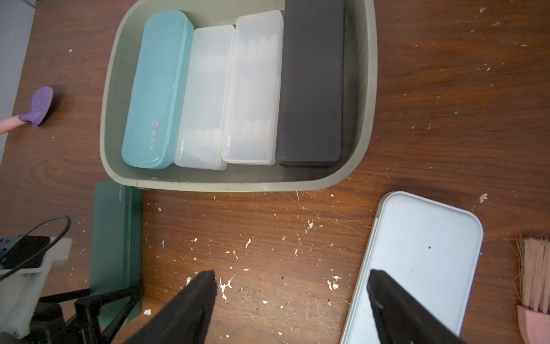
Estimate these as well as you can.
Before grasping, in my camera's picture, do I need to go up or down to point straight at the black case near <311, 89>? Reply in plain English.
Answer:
Up, toward the black case near <311, 89>.
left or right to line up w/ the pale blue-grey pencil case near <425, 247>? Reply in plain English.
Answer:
Hmm, right.
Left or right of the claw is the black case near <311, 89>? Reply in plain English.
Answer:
The answer is right.
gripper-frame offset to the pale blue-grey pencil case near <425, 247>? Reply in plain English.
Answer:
Shift 13.9 centimetres to the right, 5.6 centimetres down and 7.6 centimetres forward.
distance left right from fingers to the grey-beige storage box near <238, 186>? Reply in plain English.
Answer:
My estimate is 4.6 centimetres to the left.
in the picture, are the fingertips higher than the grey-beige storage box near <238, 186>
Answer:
No.
